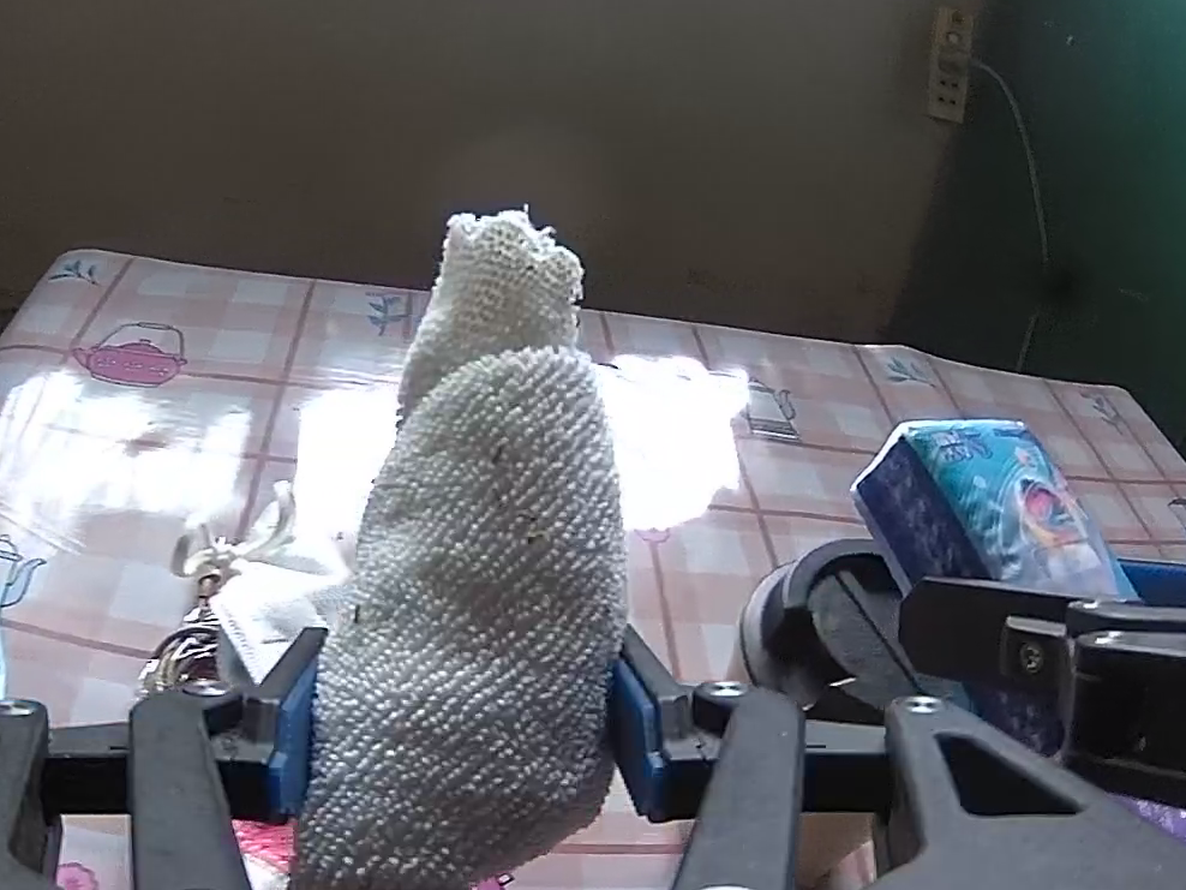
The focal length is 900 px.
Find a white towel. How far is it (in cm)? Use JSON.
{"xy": [460, 754], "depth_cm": 11.2}
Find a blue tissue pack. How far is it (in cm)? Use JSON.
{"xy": [960, 499], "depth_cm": 15.4}
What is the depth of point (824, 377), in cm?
59.0
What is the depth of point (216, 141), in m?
1.047
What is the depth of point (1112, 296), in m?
0.854
